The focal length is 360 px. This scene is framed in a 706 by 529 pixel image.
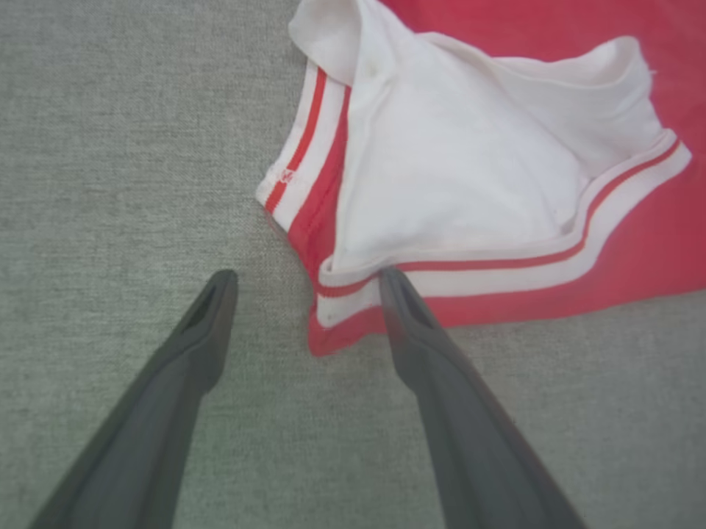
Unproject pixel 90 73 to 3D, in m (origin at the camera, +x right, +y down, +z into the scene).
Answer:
(-0.097, -0.071, 0.121)

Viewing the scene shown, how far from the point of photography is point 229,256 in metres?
0.118

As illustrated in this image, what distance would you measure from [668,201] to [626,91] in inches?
2.42

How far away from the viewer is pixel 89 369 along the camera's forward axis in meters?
0.104

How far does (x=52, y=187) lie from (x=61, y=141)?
0.017 meters

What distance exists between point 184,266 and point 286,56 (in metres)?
0.093

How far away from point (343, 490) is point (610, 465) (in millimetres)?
101

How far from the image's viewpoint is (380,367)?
0.123 m

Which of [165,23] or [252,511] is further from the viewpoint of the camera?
[165,23]

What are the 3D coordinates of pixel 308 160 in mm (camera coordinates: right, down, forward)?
(-16, -38, 128)

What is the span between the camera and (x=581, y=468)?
0.446ft

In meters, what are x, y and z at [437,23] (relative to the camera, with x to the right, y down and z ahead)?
(0.037, -0.107, 0.157)

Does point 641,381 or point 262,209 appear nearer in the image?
point 262,209

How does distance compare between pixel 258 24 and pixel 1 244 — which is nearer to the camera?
pixel 1 244

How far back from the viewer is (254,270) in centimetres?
11.9

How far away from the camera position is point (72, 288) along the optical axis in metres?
0.106

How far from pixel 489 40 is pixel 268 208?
0.128m

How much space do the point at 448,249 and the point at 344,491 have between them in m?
0.084

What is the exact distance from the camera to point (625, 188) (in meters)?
0.143

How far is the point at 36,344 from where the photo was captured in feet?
0.332

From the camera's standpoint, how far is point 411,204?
10.9 cm
